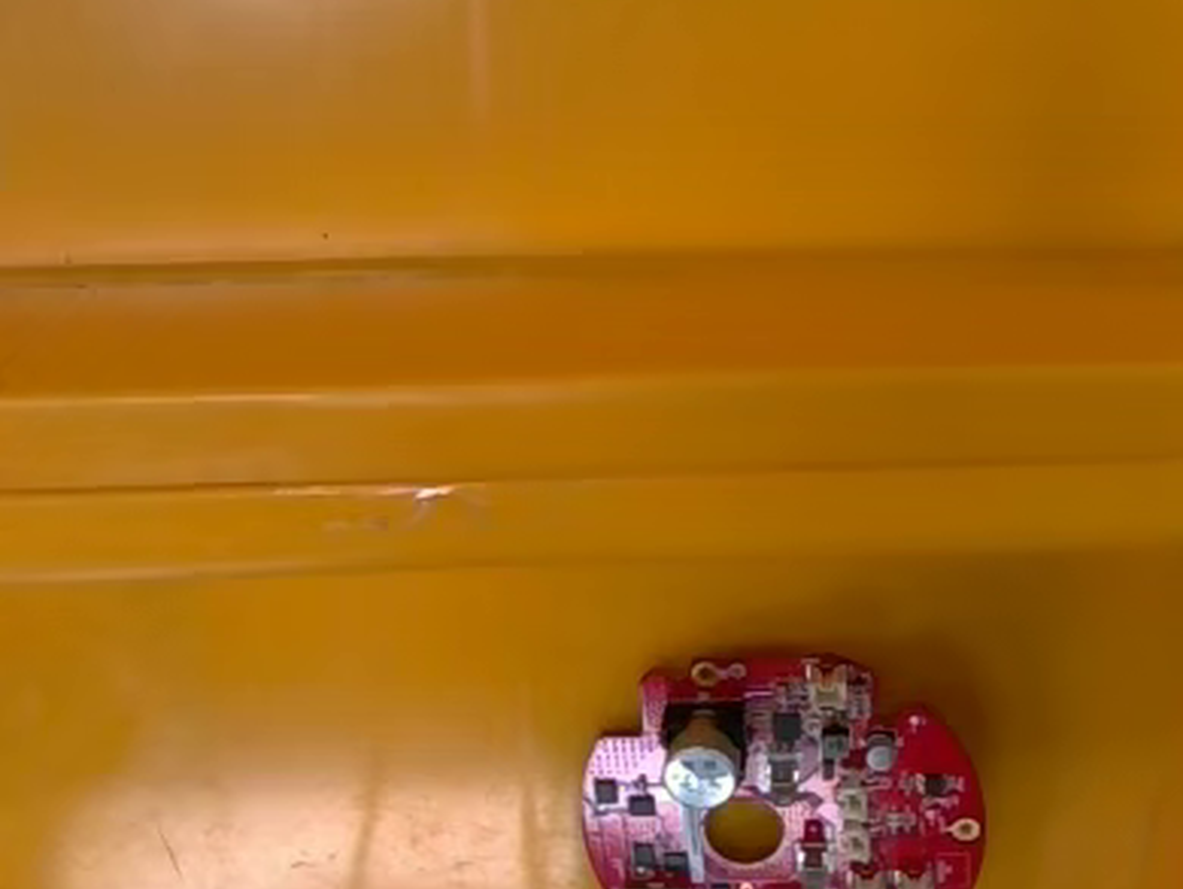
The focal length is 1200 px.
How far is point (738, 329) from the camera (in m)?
0.196
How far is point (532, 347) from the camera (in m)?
0.188
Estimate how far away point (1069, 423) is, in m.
0.179
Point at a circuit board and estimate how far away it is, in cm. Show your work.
Position in the image: (726, 808)
Endpoints: (586, 828), (984, 828)
Size in pixels = 984 - 586 = 398 px
True size: about 9.0 cm
Depth = focal length * true size / size in pixels = 1200 * 9.0 / 398 = 27.1 cm
